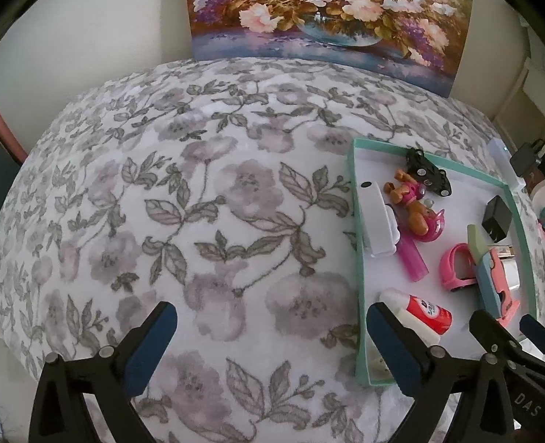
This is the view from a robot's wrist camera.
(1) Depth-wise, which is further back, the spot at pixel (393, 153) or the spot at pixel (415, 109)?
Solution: The spot at pixel (415, 109)
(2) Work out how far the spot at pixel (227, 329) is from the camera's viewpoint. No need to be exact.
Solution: Roughly 16 cm
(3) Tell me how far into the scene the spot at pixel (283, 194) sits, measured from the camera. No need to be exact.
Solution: Roughly 22 cm
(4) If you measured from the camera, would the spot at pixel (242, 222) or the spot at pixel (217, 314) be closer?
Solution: The spot at pixel (217, 314)
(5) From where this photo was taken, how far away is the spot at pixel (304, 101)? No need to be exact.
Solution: Roughly 30 cm
